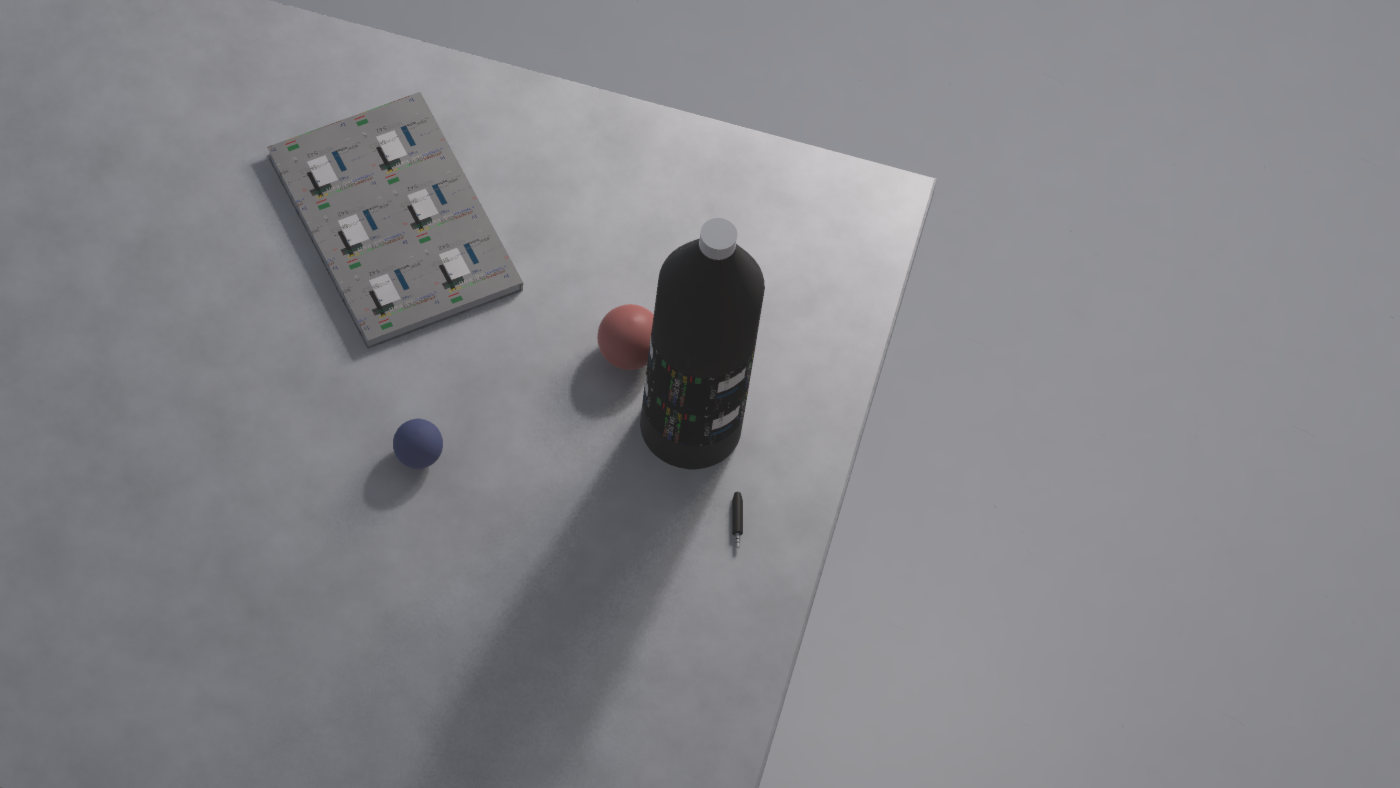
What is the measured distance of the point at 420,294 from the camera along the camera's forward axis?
4.346m

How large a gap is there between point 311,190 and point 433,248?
121 mm

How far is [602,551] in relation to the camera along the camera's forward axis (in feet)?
13.940

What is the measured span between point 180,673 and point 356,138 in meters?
0.542

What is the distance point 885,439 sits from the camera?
16.935ft

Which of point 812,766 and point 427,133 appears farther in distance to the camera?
point 812,766

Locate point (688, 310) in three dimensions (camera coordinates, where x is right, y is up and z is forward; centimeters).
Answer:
(-0.9, 6.8, 409.0)

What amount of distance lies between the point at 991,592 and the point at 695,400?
0.956 m

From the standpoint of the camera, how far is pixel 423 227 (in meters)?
4.380

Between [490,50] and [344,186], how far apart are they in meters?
0.993

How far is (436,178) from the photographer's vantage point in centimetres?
440.7

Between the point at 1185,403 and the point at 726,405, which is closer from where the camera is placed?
the point at 726,405

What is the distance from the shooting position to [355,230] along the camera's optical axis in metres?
4.374

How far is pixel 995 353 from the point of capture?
5224 mm

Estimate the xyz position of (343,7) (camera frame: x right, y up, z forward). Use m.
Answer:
(-0.383, 0.415, 5.381)

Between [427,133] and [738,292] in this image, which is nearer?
[738,292]

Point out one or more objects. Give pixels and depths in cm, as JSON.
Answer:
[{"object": "book", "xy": [394, 220], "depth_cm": 438.2}, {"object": "bottle", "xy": [701, 349], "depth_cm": 412.3}]

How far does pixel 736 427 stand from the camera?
14.010ft
